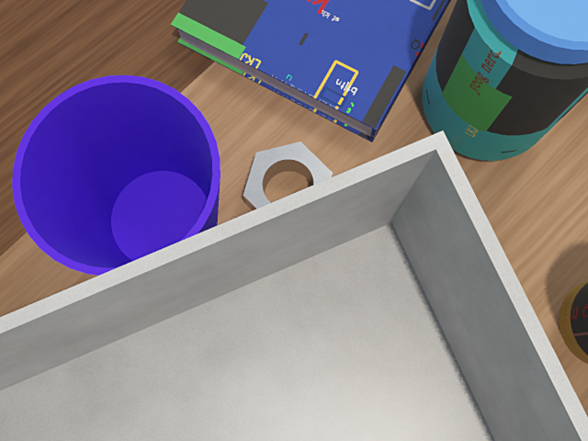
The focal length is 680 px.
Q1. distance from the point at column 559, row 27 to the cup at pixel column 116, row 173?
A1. 207 mm

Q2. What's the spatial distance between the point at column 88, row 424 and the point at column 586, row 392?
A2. 237 mm

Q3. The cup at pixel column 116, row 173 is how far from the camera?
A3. 331 mm

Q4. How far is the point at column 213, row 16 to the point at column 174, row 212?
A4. 102 mm

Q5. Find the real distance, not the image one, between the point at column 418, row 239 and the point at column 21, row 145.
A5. 169 mm

